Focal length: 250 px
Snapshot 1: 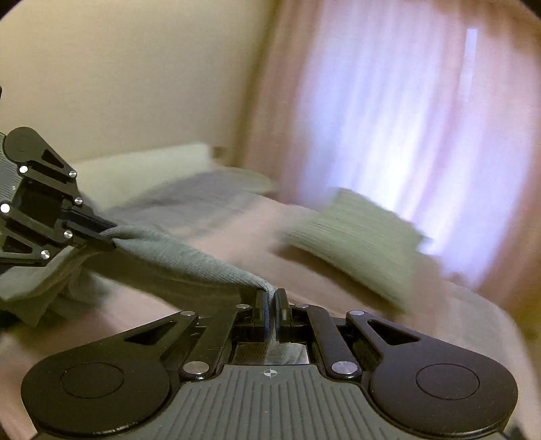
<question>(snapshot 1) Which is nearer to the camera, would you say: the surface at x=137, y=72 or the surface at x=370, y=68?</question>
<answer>The surface at x=137, y=72.</answer>
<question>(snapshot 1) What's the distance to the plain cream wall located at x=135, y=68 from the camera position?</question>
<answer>0.82 m.</answer>
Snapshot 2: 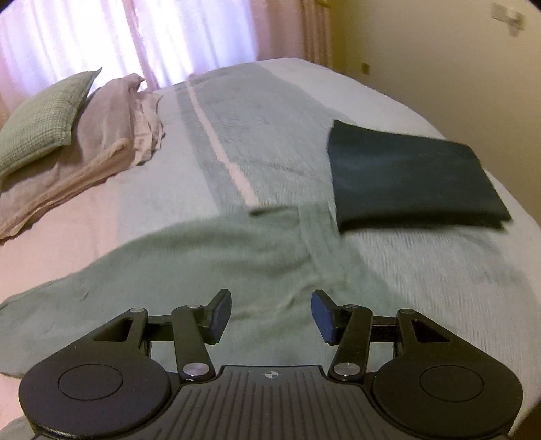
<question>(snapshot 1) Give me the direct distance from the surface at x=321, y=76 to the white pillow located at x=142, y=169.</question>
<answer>1.21 m.</answer>
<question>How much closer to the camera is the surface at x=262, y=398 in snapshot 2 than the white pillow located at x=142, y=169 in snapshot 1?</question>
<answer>0.96 m.</answer>
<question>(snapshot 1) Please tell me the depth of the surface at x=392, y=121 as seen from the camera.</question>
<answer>1.28 m.</answer>
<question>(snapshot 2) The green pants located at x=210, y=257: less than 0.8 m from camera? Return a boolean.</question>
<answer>True</answer>
